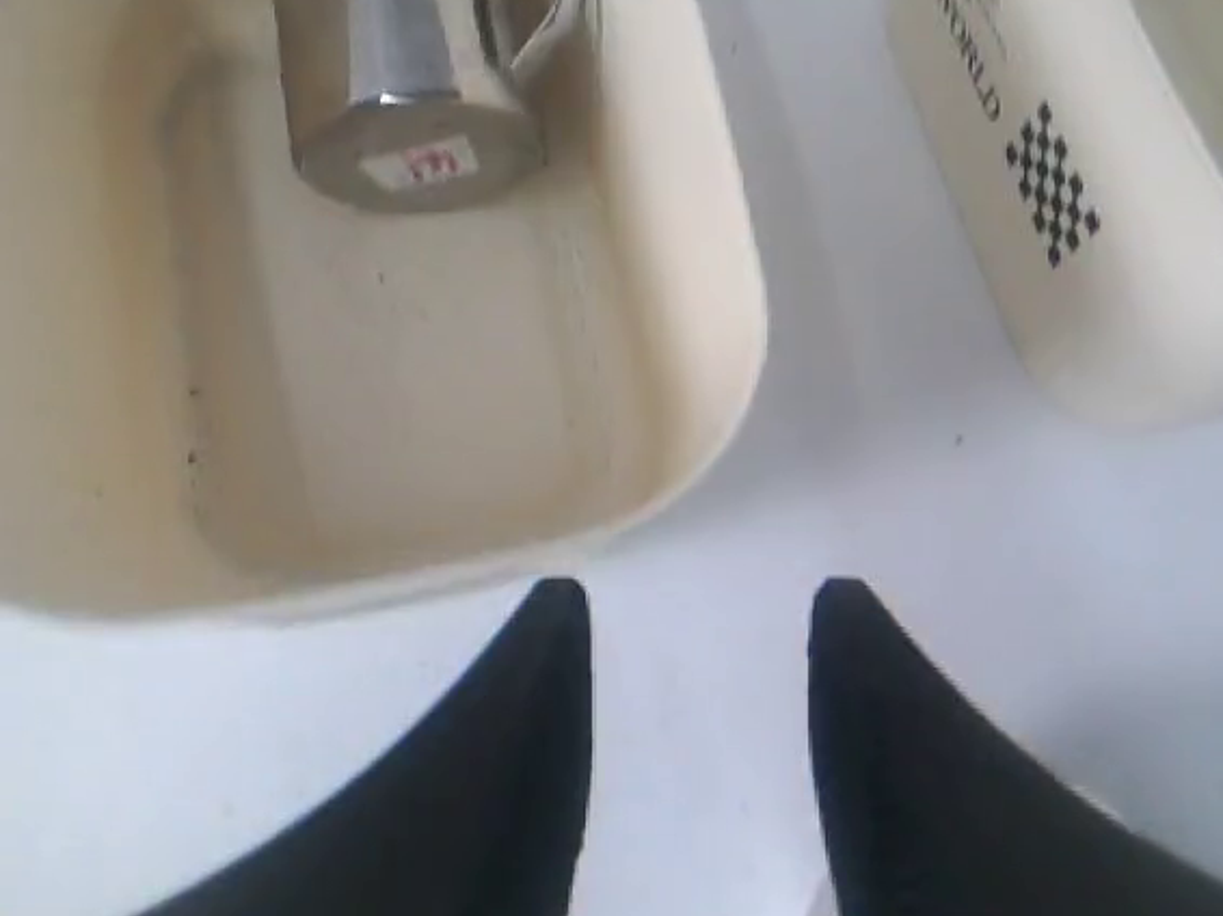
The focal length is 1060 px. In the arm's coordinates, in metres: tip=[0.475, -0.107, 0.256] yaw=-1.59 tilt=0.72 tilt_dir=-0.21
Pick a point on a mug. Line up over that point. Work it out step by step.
Mug: at (411, 78)
Spot straight below the gripper: (572, 718)
Offset right in the picture ≈ -0.059 m
Offset up in the picture ≈ 0.179 m
Picture right, in the arm's axes = (cos(yaw), sin(yaw)) = (cos(-1.59), sin(-1.59)) = (-0.019, -1.000)
Picture up, in the arm's axes = (-sin(yaw), cos(yaw)) = (1.000, -0.019)
Move = offset right × picture right + offset up × picture up = -0.059 × (-0.019, -1.000) + 0.179 × (1.000, -0.019) = (0.180, 0.056) m
New position = tip + move = (0.475, -0.107) + (0.180, 0.056) = (0.655, -0.051) m
Length of the move = √(0.180² + 0.056²) = 0.189 m
Already lined up (within 0.02 m)? 0.189 ≥ 0.02, so no
